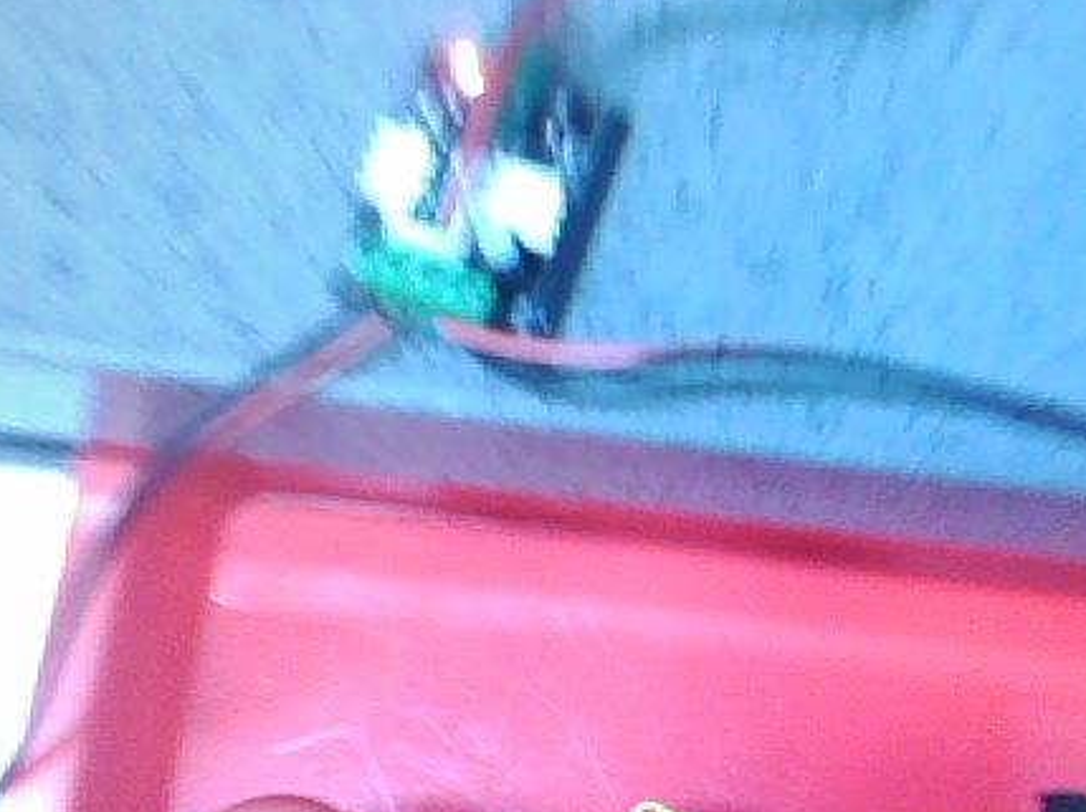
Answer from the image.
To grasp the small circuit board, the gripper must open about four centimetres.
